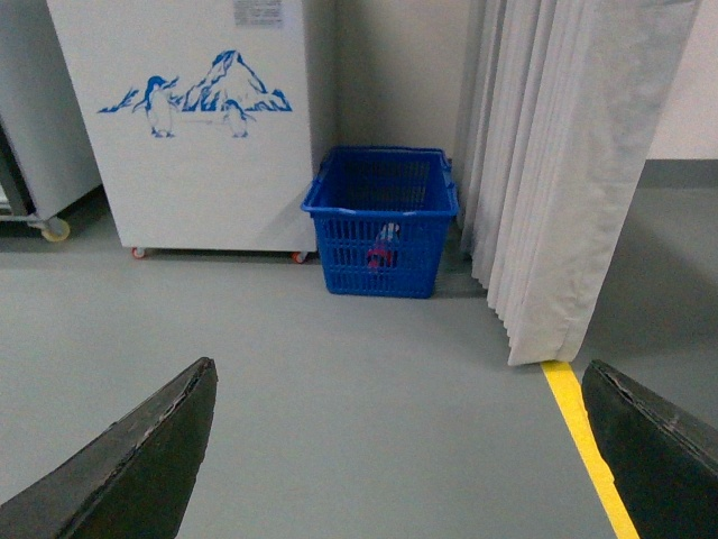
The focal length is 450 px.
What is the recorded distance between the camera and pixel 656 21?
0.555 m

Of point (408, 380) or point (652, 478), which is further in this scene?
point (408, 380)

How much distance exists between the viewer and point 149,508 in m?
0.075

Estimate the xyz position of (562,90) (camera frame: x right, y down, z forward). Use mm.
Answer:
(295, -268, 643)

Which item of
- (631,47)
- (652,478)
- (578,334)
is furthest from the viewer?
(578,334)

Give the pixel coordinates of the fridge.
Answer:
(213,157)

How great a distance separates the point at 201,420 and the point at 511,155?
0.879 m

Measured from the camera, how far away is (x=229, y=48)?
0.889 m

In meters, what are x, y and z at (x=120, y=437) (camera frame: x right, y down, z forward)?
(-0.040, 0.027, 0.074)

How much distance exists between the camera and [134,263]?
1.213 metres

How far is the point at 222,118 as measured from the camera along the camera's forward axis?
0.968 m

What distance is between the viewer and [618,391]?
8.7cm

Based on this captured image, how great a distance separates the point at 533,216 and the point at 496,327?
32.6cm

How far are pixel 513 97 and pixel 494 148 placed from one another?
0.423 feet

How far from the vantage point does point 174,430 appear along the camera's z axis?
8.1 centimetres

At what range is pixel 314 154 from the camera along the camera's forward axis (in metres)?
1.053

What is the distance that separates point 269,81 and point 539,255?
25.04 inches

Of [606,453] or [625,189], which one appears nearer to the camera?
[606,453]
